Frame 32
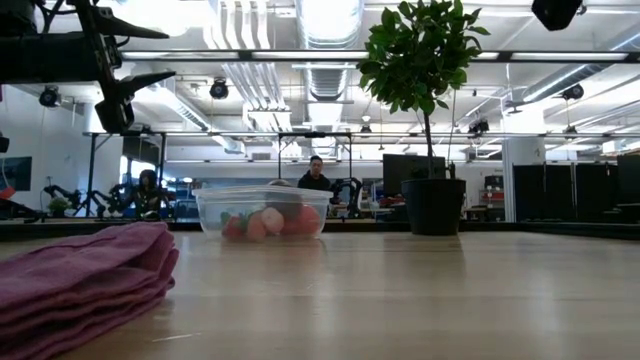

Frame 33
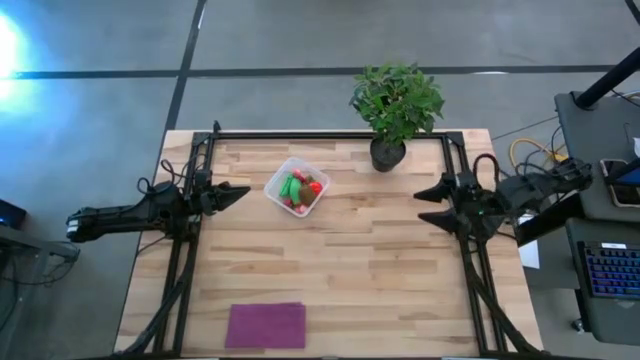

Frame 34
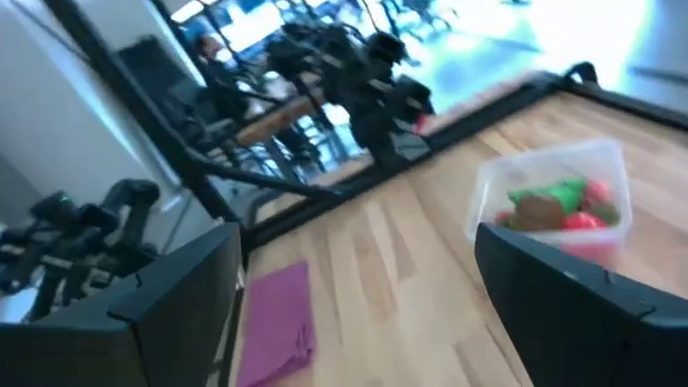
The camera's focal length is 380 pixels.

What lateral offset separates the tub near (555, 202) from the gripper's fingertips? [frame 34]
My estimate is 240 mm right.
